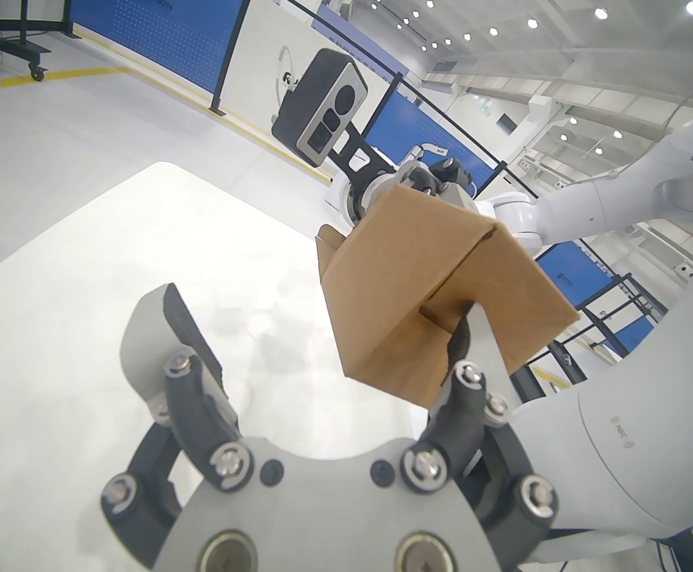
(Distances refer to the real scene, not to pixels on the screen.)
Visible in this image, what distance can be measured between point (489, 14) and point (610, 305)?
16.001ft

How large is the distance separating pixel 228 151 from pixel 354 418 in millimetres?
2403

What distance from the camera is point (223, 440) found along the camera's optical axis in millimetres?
63

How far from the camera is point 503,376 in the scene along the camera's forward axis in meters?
0.084

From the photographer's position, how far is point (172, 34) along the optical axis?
215.0 centimetres

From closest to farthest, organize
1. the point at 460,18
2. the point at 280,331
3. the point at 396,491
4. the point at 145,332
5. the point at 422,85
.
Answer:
the point at 396,491
the point at 145,332
the point at 280,331
the point at 460,18
the point at 422,85

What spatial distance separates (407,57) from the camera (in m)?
4.907

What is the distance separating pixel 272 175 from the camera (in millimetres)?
2280

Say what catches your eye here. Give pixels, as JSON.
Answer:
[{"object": "small wheel", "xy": [37, 72]}]

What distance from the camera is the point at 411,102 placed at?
7.801 feet

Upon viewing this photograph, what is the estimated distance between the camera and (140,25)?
2091 millimetres

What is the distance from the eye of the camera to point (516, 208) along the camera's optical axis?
43.1 centimetres

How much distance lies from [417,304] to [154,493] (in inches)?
3.85

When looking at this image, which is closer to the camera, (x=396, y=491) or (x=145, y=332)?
(x=396, y=491)

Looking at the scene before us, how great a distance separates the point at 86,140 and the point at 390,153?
249.8cm

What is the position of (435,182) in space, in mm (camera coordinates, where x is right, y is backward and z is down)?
(69, -170, -72)

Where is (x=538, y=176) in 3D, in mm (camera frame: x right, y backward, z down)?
(3866, -4623, -2123)

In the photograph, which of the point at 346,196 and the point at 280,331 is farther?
the point at 280,331
